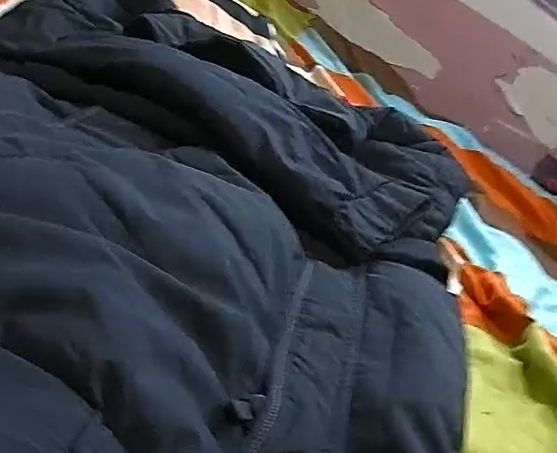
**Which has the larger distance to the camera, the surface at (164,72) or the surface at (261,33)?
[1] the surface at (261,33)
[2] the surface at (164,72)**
1

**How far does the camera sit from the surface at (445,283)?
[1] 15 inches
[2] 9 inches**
1

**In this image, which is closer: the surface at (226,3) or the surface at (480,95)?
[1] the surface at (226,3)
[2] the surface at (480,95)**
1

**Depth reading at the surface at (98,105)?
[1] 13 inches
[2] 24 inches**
1

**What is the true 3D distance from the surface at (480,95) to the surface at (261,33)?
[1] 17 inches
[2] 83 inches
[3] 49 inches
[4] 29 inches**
4

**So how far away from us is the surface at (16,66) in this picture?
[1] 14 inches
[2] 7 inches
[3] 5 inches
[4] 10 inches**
1

